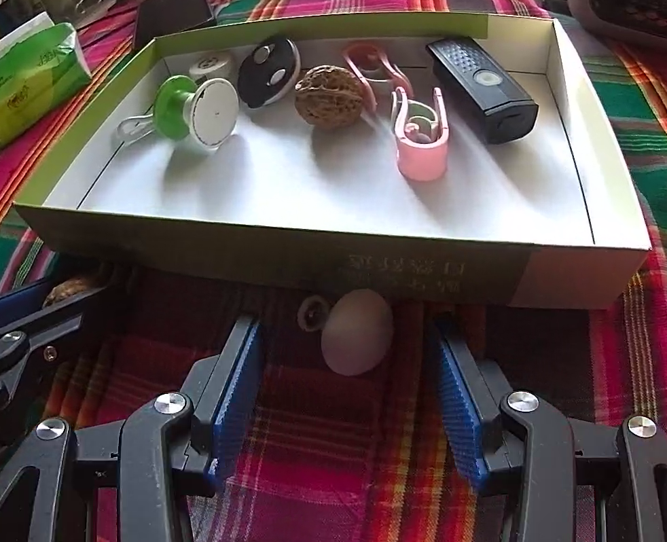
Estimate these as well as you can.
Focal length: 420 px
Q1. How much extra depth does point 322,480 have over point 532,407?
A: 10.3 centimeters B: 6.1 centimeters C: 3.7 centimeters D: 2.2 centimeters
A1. C

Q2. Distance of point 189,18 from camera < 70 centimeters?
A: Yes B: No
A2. A

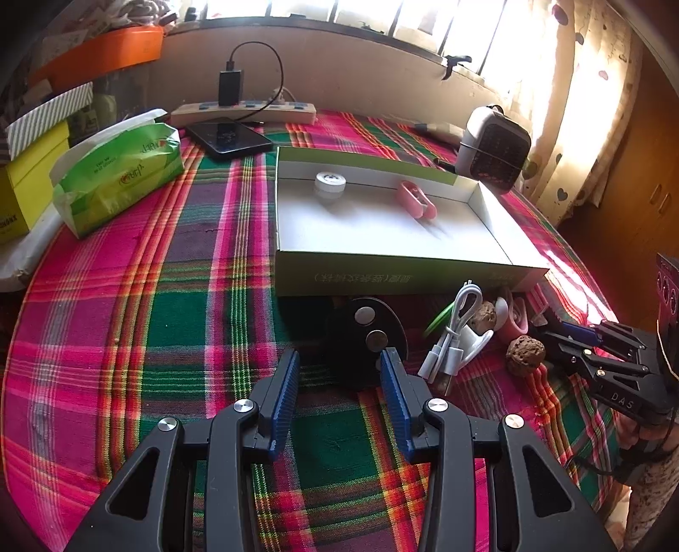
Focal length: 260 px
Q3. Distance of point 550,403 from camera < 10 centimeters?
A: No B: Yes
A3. A

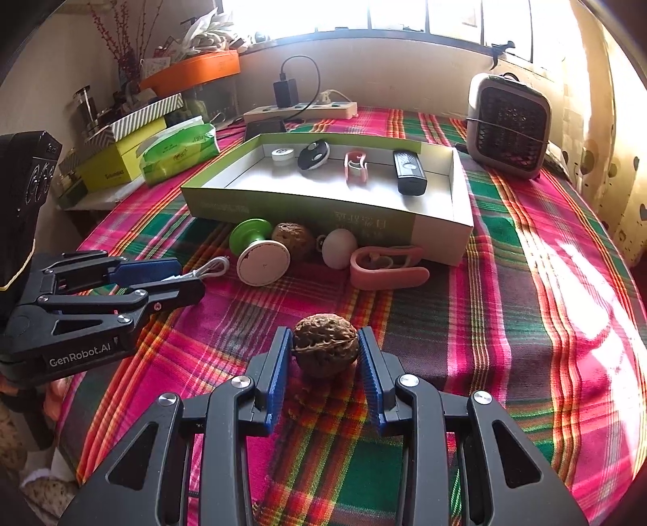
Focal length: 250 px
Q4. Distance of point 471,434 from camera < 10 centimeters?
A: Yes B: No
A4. A

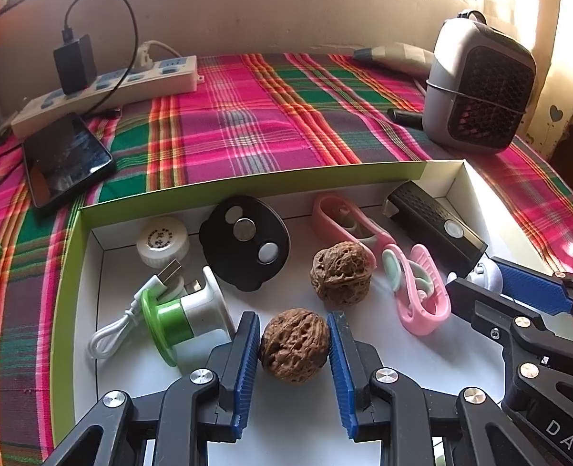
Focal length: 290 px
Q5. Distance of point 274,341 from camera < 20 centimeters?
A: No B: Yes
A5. B

